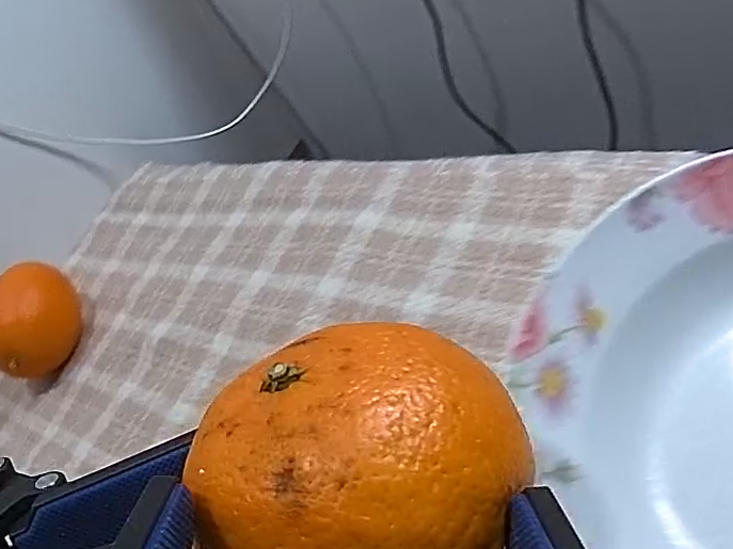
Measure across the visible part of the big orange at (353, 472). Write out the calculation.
Physical size ≈ 6.2 cm
Opposite edges: (190, 450), (512, 494)
Size in pixels = √((512 - 190)² + (494 - 450)²) = 325 px
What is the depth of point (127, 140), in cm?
49.1
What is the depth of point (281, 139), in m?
0.619
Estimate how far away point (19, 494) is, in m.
0.145
